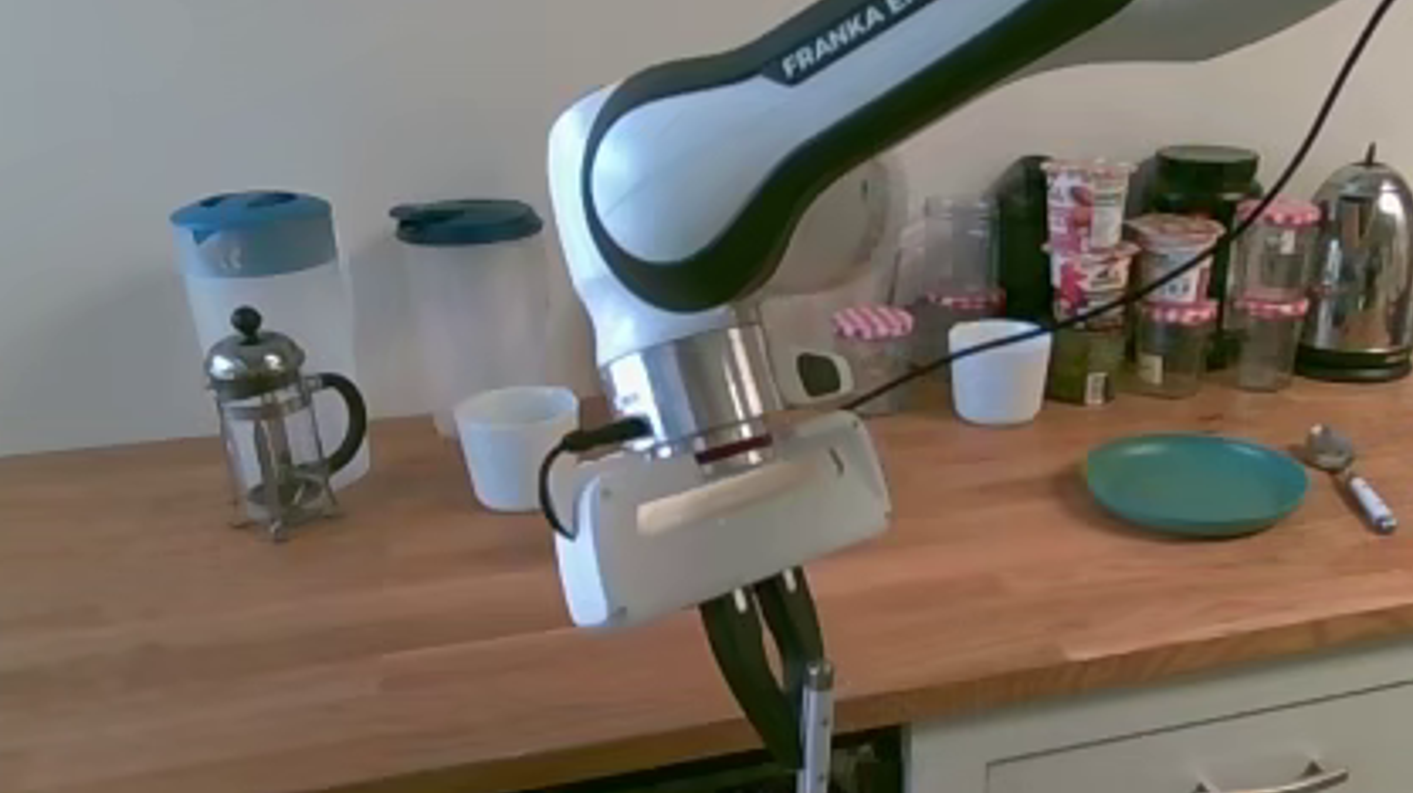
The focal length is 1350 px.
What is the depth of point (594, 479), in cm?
63.0
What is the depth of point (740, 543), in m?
0.682
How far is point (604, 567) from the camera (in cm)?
62.6
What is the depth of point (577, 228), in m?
0.660
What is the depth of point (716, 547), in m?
0.672
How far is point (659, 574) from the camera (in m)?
0.645
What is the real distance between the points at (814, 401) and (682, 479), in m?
0.090
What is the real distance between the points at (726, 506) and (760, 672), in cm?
8.7
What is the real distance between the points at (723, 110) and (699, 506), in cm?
21.1
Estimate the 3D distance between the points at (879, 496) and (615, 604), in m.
0.185
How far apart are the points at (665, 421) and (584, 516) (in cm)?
6.6
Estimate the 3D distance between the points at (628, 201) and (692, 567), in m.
0.192
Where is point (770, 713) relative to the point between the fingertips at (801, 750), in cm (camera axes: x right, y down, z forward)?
-1.5, -2.3, -1.9
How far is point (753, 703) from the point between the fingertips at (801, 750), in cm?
3.9
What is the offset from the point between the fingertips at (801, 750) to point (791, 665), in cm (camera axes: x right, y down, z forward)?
-0.5, -4.5, -0.2
